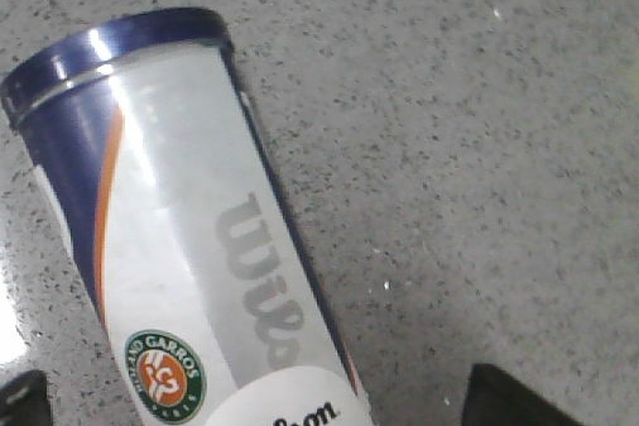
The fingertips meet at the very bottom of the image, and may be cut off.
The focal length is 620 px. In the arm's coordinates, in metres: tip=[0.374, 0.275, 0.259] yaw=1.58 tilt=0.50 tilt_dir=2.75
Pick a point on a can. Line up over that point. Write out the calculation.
Can: pixel (129, 113)
Spot straight below the gripper: (223, 376)
Gap right in the image: about -0.027 m
Gap up in the image: about 0.076 m
Image right, in the arm's axes = (cos(yaw), sin(yaw)) = (cos(1.58), sin(1.58)) = (-0.009, 1.000)
Image up, in the arm's axes = (-sin(yaw), cos(yaw)) = (-1.000, -0.009)
Move = gap right * image right + gap up * image up = -0.027 * (-0.009, 1.000) + 0.076 * (-1.000, -0.009) = (-0.076, -0.028) m
Target = tip + move = (0.374, 0.275) + (-0.076, -0.028) = (0.298, 0.247) m
Length of the move = sqrt((-0.076)^2 + (-0.028)^2) = 0.081 m
Lined up already (within 0.02 m)? 0.081 >= 0.02, so no
